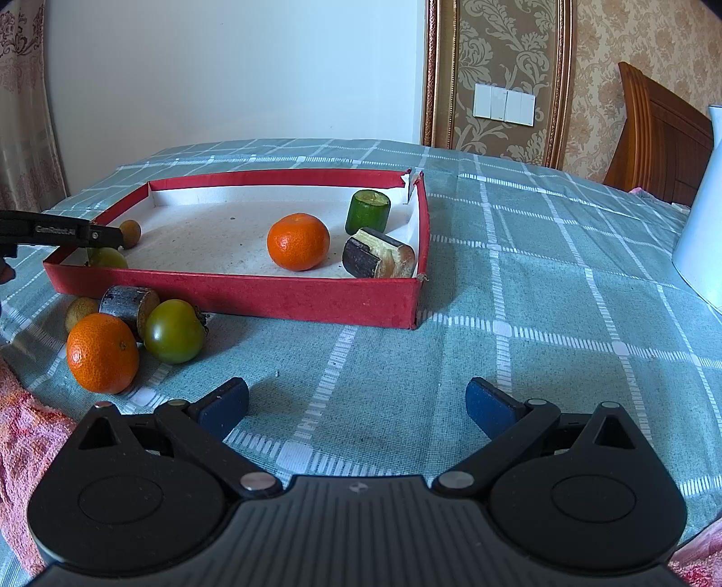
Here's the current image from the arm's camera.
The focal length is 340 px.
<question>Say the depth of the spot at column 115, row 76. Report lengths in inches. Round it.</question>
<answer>26in.</answer>
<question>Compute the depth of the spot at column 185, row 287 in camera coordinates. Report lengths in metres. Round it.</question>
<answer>0.18m.</answer>
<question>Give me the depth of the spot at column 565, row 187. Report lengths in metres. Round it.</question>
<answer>0.43m.</answer>
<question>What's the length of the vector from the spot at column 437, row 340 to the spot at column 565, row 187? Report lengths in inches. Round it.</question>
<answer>17in.</answer>
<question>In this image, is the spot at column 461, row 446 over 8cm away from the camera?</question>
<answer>Yes.</answer>
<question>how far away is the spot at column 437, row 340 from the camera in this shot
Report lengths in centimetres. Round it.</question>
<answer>18cm.</answer>
